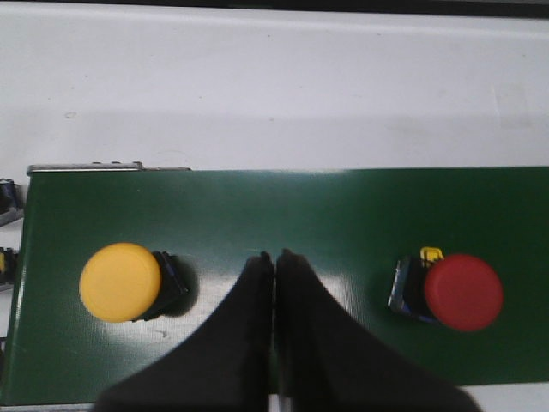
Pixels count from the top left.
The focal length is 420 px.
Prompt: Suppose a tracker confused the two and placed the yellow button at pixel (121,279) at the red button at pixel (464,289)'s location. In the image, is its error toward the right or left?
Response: Right.

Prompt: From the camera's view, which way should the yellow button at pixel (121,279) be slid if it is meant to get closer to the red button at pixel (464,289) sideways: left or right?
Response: Right.

